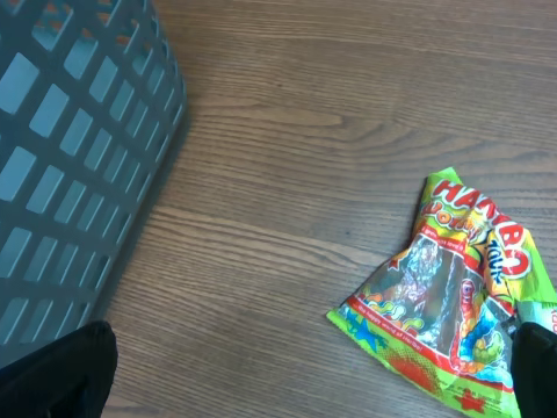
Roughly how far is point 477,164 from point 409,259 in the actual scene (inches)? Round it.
5
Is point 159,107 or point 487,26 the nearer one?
point 159,107
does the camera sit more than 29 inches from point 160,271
No
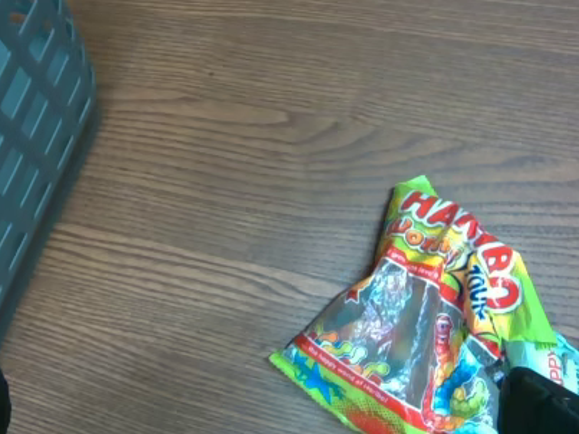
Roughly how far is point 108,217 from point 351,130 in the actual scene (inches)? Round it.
8
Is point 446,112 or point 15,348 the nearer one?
point 15,348
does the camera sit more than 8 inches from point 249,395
Yes
